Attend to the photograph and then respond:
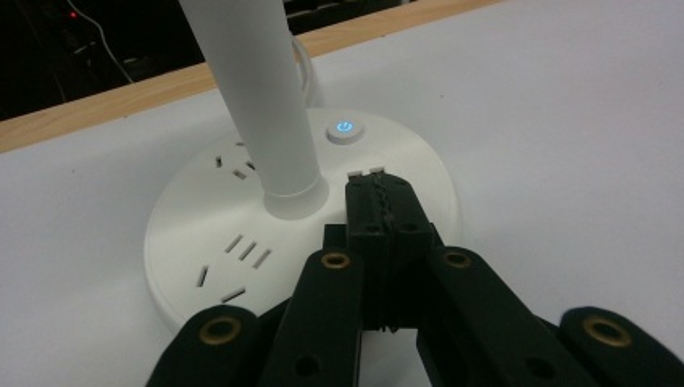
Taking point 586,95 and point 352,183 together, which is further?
point 586,95

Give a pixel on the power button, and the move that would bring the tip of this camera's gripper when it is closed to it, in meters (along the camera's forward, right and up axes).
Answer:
(344, 129), offset (0.038, -0.009, 0.035)

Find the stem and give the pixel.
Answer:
[258, 105]

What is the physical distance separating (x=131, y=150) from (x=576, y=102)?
265 mm

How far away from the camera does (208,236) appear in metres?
0.123

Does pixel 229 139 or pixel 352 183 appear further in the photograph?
pixel 229 139

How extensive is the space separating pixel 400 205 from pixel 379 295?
23 millimetres

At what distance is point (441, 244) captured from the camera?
0.083 meters

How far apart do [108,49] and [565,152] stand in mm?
1740

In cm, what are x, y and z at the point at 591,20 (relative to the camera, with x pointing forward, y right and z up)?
(25.4, 18.2, 12.7)

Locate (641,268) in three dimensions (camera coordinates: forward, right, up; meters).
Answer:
(0.127, 0.109, -0.027)

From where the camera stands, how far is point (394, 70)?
0.792ft

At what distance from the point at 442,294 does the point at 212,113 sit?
0.693ft

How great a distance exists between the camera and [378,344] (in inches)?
3.94

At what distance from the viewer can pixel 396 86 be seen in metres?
0.227

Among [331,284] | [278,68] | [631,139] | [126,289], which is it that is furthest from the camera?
[631,139]

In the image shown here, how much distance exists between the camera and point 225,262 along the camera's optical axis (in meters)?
0.115

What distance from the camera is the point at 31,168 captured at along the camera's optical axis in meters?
0.218

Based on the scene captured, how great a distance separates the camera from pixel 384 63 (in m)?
0.249
